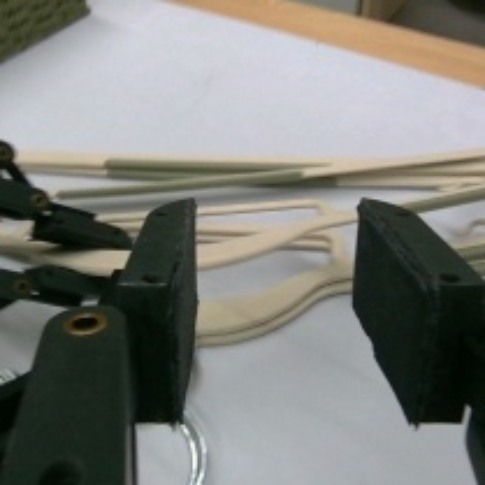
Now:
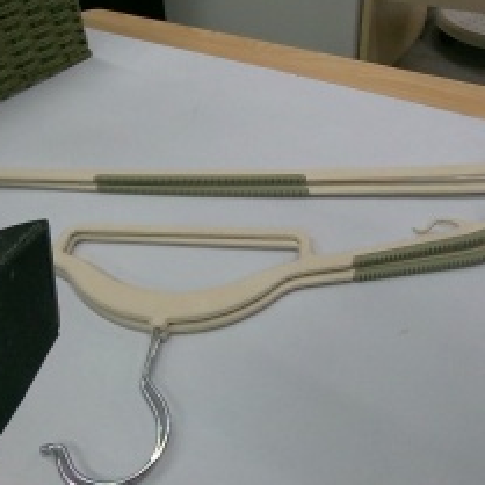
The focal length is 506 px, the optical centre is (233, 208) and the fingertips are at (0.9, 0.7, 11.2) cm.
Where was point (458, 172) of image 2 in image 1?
out of view
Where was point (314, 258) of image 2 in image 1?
[347, 262]
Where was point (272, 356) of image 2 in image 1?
[308, 372]
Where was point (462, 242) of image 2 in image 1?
out of view
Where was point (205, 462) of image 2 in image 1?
out of view
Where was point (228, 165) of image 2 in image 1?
[248, 150]
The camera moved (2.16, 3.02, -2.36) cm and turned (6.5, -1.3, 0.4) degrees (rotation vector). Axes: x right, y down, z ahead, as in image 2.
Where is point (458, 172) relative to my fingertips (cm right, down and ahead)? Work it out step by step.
Same point in image 1: out of view, so can't triangulate
Estimated depth ≈ 32.8 cm
Right of the camera = (x - centre x) · depth / focal length = (458 - 233) · 32.8 / 506 = 14.6 cm
Down from the camera = (y - centre y) · depth / focal length = (172 - 208) · 32.8 / 506 = -2.3 cm
From the fingertips = (right, down, depth) - fingertips = (14.6, -2.3, 32.8) - (0.9, 0.7, 11.2) = (13.7, -3.0, 21.6) cm
Would closing now pinch that exact spot? no
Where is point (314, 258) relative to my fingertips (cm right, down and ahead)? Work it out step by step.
Same point in image 1: (347, 262)
Lens distortion: small
With the camera's turn undone = (347, 262) rotated by (-6.5, 1.3, -0.4) degrees = (362, 321)
Shift in y = 321 - 258 = 63 px
Pixels from centre = 321 - 208 = 113 px
Depth = (focal length · move down - pixels from centre · move ahead) / shift = (506 · 3.02 - 113 · (-2.36)) / 63 = (1528.12 - (-266.68)) / 63 = 1794.8 / 63 = 28.5 cm
Right of the camera = (x - centre x) · depth / focal length = (314 - 233) · 28.5 / 506 = 4.6 cm
Down from the camera = (y - centre y) · depth / focal length = (258 - 208) · 28.5 / 506 = 2.8 cm
From the fingertips = (right, down, depth) - fingertips = (4.6, 2.8, 28.5) - (0.9, 0.7, 11.2) = (3.7, 2.1, 17.3) cm
Would closing now pinch that exact spot? no
